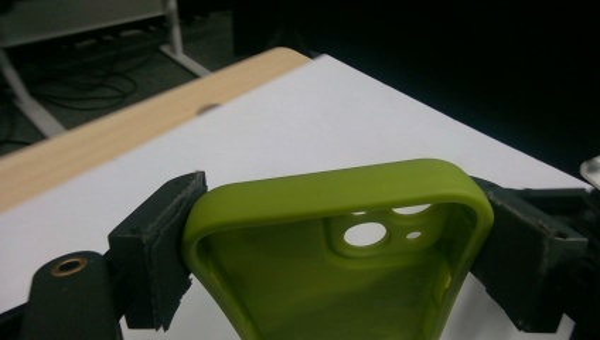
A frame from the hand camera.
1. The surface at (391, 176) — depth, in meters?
~0.073 meters
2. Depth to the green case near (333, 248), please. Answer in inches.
~3.5 inches
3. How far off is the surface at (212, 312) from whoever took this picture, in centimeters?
~23.5 centimeters
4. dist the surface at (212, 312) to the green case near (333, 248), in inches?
~7.4 inches
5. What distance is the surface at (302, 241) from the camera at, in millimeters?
~85 millimeters
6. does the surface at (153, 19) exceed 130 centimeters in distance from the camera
yes
